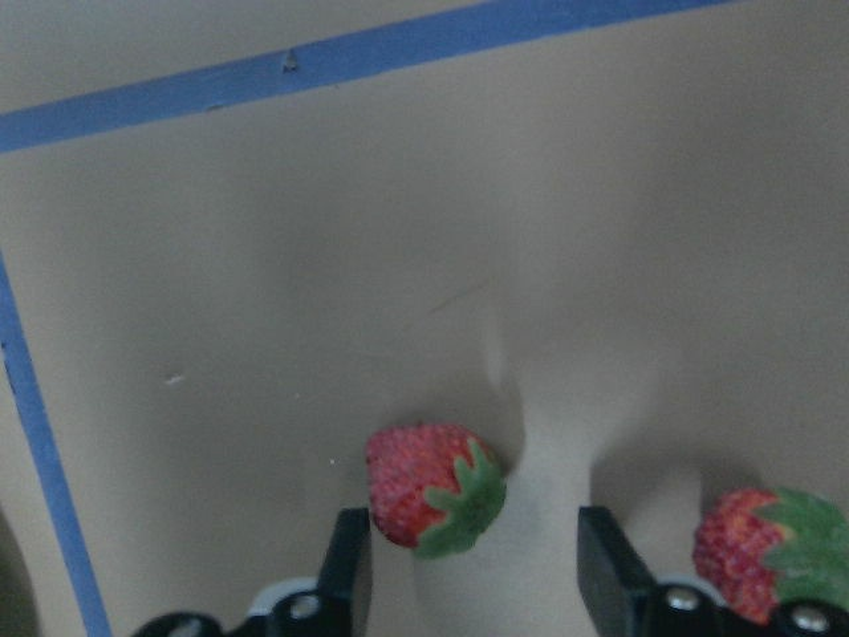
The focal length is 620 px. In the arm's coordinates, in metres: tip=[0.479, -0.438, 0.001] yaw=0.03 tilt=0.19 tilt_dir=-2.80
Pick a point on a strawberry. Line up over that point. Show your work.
Strawberry: pixel (438, 490)
Going straight down, the gripper lands at: (475, 532)
Error right in the picture ≈ -0.005 m
Error up in the picture ≈ 0.024 m
Picture right, in the arm's axes = (cos(yaw), sin(yaw)) = (cos(0.03), sin(0.03)) = (1.000, 0.030)
Picture up, in the arm's axes = (-sin(yaw), cos(yaw)) = (-0.030, 1.000)
Move = error right · picture right + error up · picture up = -0.005 · (1.000, 0.030) + 0.024 · (-0.030, 1.000) = (-0.006, 0.024) m
Goal = tip + move = (0.479, -0.438) + (-0.006, 0.024) = (0.473, -0.414) m
Length of the move = √((-0.006)² + 0.024²) = 0.025 m
Already lined up (within 0.02 m)? 0.025 ≥ 0.02, so no
